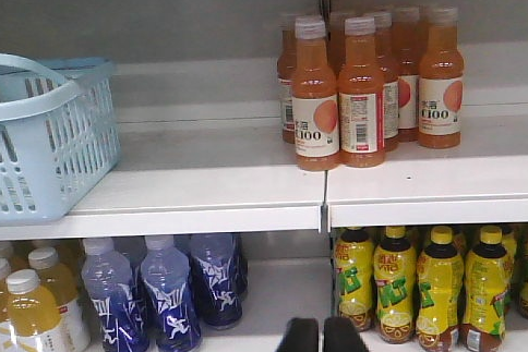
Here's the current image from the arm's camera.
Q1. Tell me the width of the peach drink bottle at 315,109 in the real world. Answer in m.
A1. 0.059

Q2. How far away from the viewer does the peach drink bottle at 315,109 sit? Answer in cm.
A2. 72.2

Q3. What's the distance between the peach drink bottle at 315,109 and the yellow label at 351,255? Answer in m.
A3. 0.241

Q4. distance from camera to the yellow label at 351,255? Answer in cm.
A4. 84.0

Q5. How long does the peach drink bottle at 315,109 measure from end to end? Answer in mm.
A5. 201

